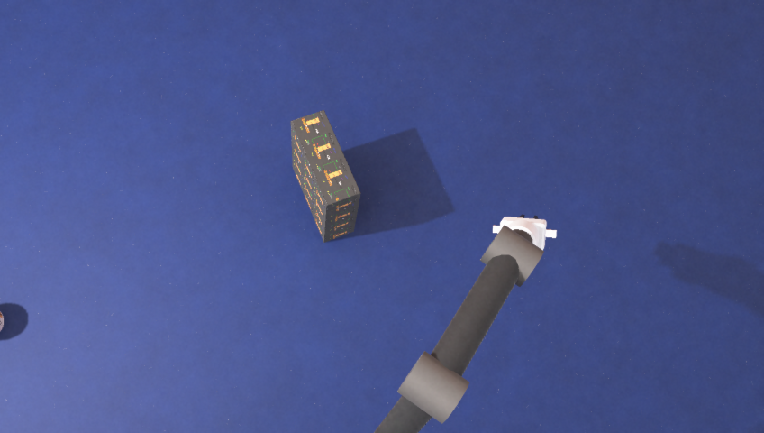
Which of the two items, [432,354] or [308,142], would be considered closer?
[432,354]

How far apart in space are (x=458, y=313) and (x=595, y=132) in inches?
32.33

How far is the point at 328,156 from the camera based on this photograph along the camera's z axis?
1.30m

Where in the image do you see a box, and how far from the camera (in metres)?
(324, 176), 1.284 metres

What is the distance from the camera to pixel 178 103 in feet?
5.01

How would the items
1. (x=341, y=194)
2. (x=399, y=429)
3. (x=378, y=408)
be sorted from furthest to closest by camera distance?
(x=378, y=408) > (x=341, y=194) > (x=399, y=429)

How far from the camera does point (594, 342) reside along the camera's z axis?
144.2cm

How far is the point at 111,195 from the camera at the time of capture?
145.1 cm

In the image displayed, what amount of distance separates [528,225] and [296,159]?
50.4cm

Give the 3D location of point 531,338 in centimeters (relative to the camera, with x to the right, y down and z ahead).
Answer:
(27.8, 22.8, 143.3)

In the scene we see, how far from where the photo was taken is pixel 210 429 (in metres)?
1.33

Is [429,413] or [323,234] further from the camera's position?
[323,234]

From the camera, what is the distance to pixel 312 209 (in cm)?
145.0

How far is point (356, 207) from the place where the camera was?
133.9 cm

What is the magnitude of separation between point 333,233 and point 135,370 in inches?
16.72

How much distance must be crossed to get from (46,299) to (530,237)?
0.88 metres

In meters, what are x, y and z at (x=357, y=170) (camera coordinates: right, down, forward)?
(-0.049, -0.090, 1.514)

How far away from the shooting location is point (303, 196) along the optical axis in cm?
148.6
